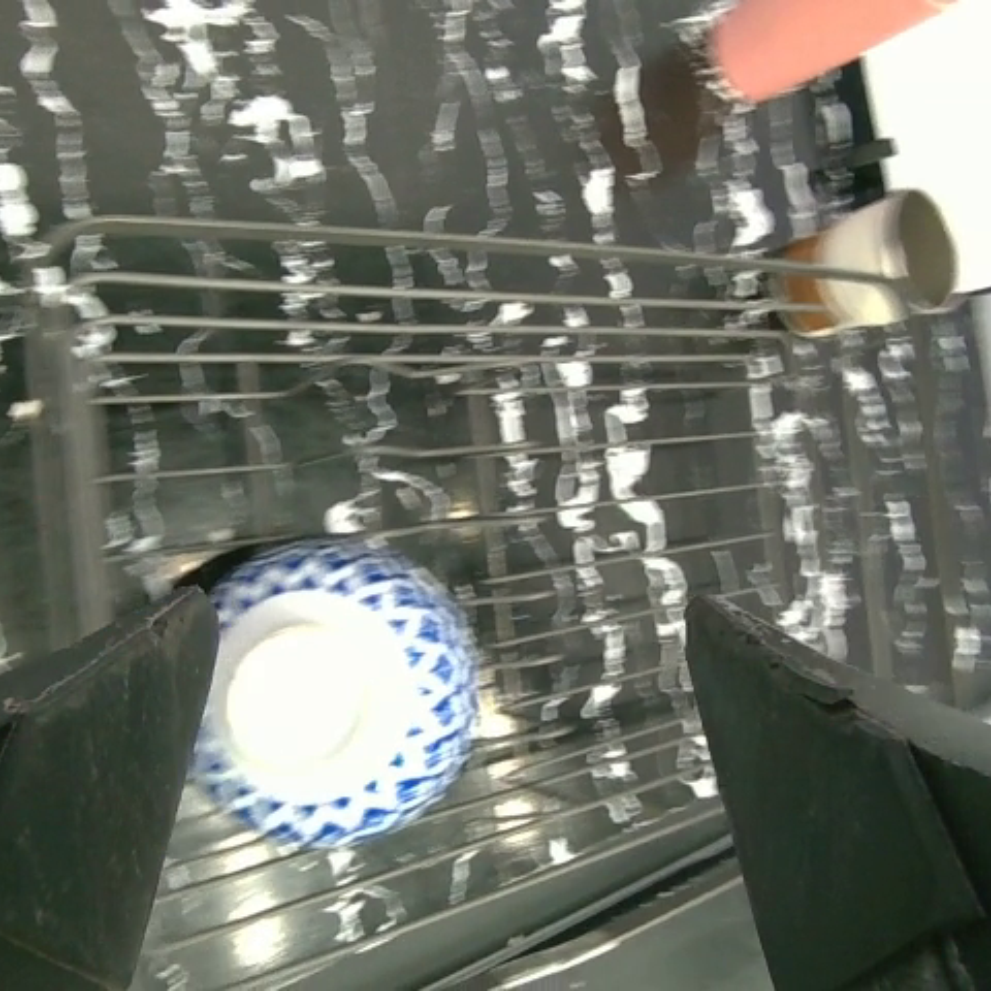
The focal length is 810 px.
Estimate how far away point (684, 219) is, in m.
0.495
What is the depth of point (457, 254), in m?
0.413
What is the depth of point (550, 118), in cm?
44.9
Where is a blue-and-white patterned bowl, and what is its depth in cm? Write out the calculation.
Position in the image: (341, 711)
Opposite edges: (323, 846), (357, 544)
Span in pixels = √((357 − 323)² + (846 − 544)²) = 304 px
Physical span ≈ 10.4 cm
Distance from the camera = focal length × physical span ÷ span in pixels = 810 × 10.4 ÷ 304 = 27.7 cm
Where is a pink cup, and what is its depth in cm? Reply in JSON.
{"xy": [773, 42], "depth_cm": 48.1}
